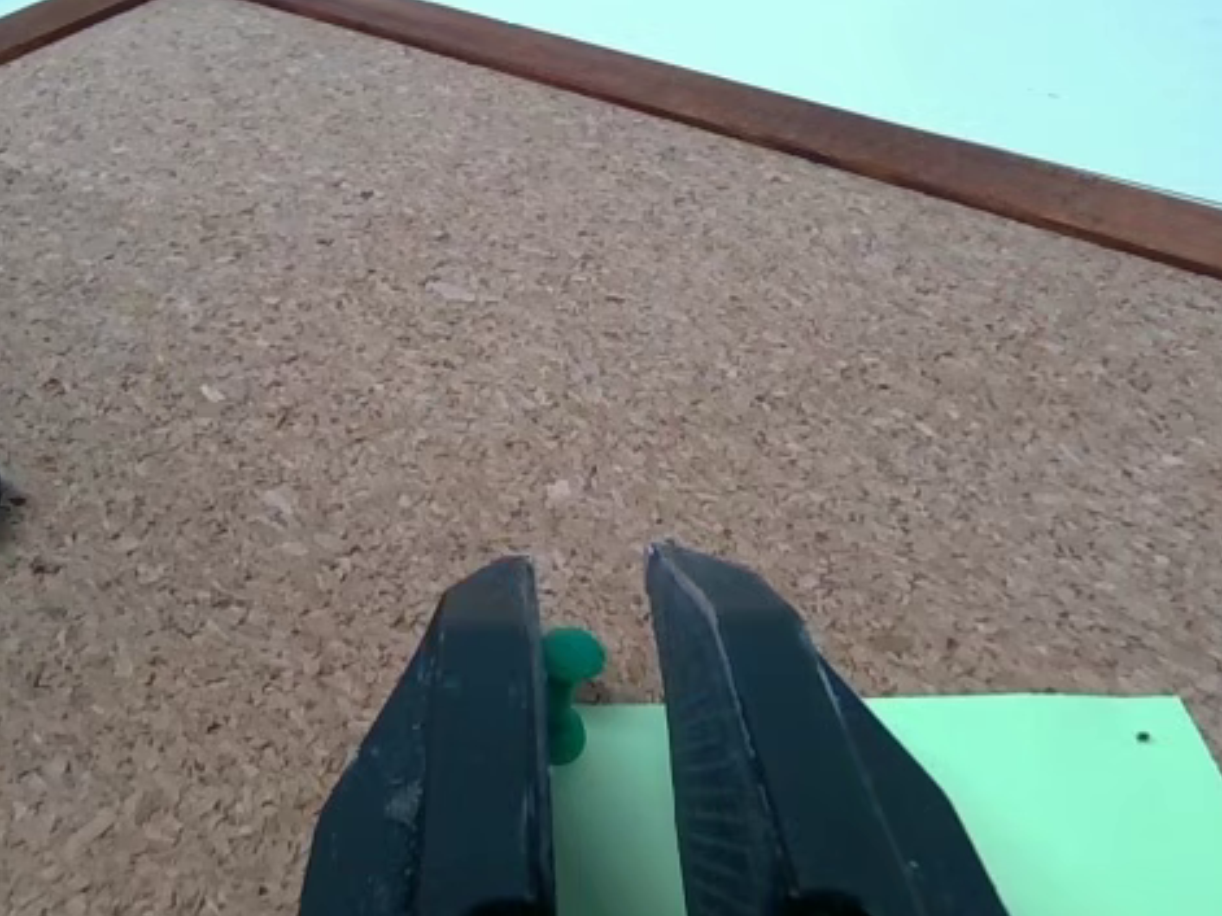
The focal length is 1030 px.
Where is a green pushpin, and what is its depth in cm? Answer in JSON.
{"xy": [569, 683], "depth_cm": 10.8}
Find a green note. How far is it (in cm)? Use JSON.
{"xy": [1093, 857], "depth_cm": 9.6}
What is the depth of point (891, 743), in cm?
7.2
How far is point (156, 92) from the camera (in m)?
0.218
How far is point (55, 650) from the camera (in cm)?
11.6
